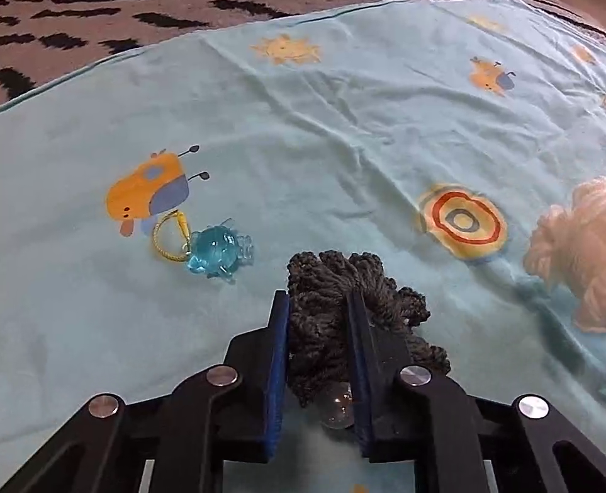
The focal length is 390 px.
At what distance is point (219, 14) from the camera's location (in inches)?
14.02

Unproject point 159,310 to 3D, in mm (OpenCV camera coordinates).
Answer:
(-60, 28, 154)

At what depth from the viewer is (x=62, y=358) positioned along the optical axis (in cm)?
13.6

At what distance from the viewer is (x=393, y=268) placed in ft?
0.553

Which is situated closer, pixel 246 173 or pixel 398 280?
pixel 398 280

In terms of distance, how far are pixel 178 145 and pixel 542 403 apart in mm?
217

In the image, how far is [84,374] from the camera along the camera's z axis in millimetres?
133

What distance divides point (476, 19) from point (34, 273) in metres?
0.526

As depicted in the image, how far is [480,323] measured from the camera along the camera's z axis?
0.152 m

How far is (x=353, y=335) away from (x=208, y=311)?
0.077 meters

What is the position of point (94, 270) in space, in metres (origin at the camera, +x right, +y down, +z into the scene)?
(-0.097, 0.013, 0.163)

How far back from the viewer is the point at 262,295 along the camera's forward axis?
0.161 m

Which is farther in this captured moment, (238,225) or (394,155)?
(394,155)

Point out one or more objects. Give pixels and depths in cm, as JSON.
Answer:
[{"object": "blue translucent charm", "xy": [216, 253], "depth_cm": 17.0}, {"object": "dark grey knitted scrunchie", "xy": [345, 285], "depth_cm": 12.7}, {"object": "light blue printed blanket", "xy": [257, 101], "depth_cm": 24.4}]

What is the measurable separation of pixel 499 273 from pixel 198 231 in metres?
0.143

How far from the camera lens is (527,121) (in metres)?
0.243

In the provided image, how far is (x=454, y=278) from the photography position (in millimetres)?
165

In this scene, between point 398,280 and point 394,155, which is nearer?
point 398,280
